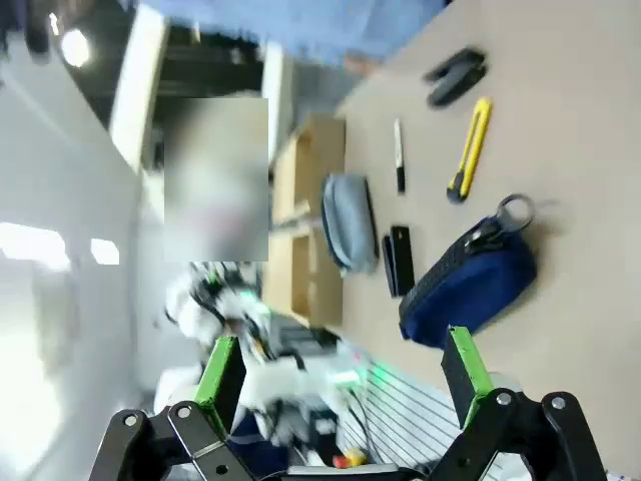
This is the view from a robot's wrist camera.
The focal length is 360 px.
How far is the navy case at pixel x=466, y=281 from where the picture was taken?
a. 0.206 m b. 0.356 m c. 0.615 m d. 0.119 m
b
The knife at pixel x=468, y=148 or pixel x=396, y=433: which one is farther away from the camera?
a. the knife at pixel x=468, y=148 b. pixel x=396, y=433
b
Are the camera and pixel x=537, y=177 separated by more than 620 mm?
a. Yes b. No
b
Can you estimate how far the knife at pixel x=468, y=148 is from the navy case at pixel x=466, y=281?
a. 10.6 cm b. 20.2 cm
b
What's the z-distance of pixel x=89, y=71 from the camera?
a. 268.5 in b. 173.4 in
b
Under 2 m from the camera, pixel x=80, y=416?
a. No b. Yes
a
